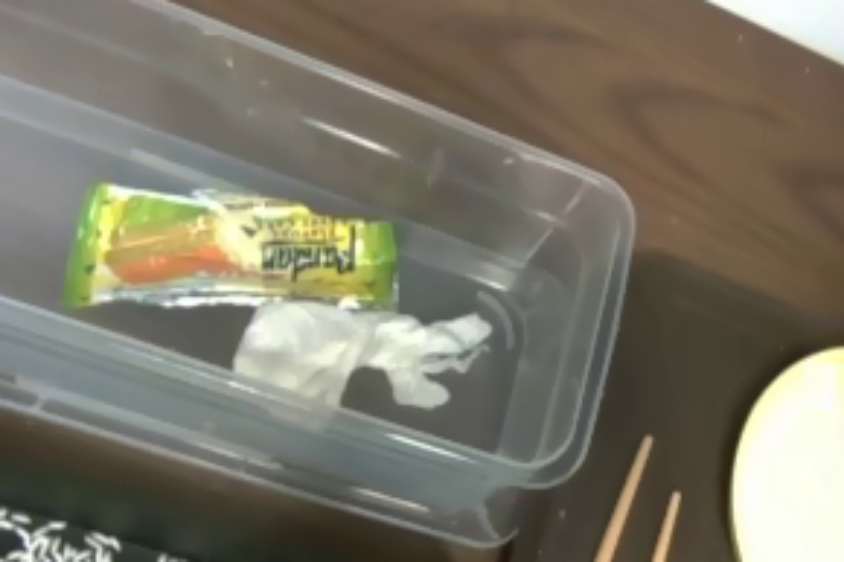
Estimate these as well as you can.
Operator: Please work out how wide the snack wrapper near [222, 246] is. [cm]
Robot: 5.0 centimetres
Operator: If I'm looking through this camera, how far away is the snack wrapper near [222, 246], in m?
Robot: 0.410 metres
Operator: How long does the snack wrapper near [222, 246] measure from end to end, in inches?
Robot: 5.2 inches
